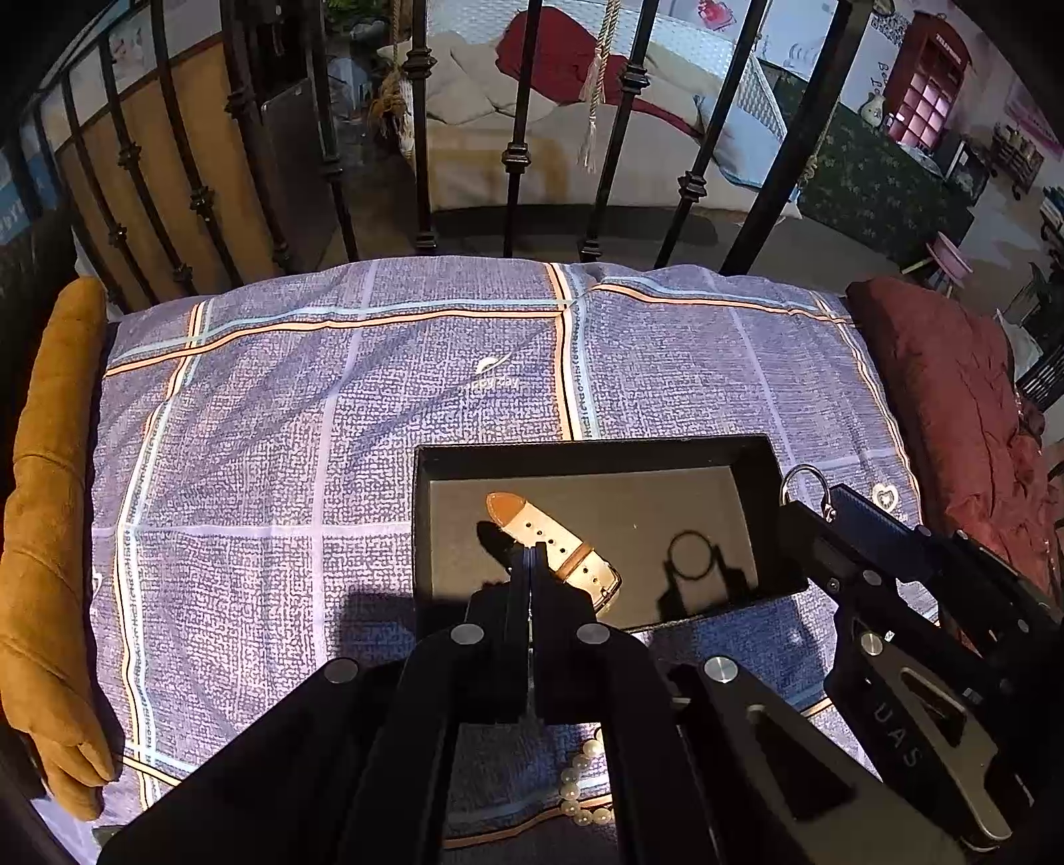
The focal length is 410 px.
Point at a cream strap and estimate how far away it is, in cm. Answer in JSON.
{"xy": [570, 557], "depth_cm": 15.6}
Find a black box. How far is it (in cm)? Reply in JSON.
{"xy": [640, 500], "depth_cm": 23.5}
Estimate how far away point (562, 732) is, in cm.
17.1
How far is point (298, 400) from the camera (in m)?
0.23
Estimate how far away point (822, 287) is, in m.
1.29
